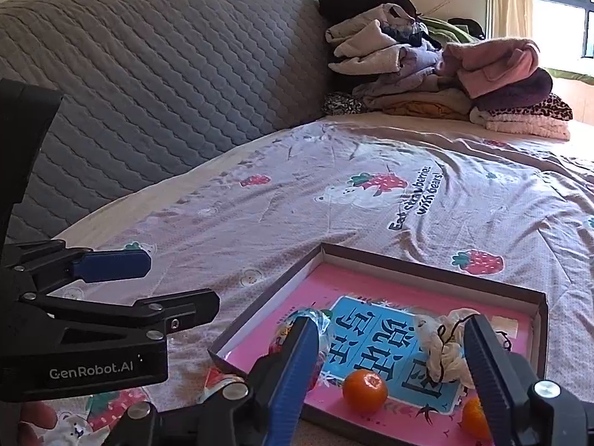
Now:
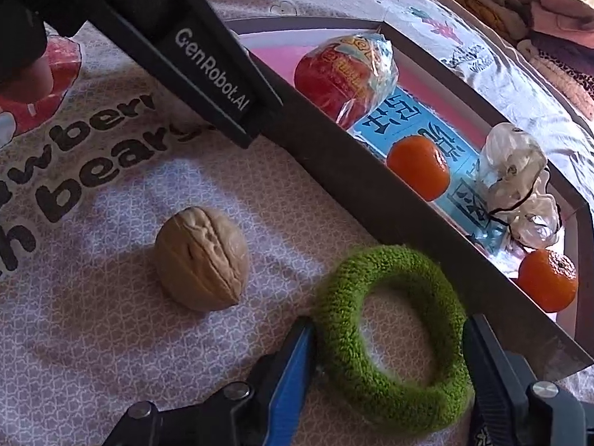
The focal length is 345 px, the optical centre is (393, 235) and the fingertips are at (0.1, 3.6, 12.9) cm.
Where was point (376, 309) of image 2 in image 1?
out of view
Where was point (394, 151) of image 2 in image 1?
[345, 389]
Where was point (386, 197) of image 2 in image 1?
[346, 427]
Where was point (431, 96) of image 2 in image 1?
[382, 287]
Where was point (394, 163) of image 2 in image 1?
[347, 398]
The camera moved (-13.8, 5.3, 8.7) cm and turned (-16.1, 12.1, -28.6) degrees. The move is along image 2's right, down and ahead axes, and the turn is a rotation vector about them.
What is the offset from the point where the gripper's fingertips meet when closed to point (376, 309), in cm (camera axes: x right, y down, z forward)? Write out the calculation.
Match in image 1: out of view, so can't triangulate
Estimated depth ≈ 14.3 cm
Right of the camera = (x − centre x) × depth / focal length = (376 − 393) × 14.3 / 345 = -0.7 cm
Down from the camera = (y − centre y) × depth / focal length = (309 − 235) × 14.3 / 345 = 3.1 cm
From the fingertips = (right, down, depth) − fingertips = (-0.7, 3.1, 14.3) − (0.1, 3.6, 12.9) = (-0.8, -0.5, 1.4) cm
Between the fingers? maybe
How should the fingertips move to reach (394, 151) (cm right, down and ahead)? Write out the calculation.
Match in image 1: (345, 389)
Lens distortion: too large to triangulate
Estimated depth ≈ 18.6 cm
Right of the camera ≈ 0.1 cm
Down from the camera ≈ -4.7 cm
From the fingertips = (right, down, depth) − fingertips = (0.1, -4.7, 18.6) − (0.1, 3.6, 12.9) = (0.0, -8.3, 5.7) cm
Between the fingers? no
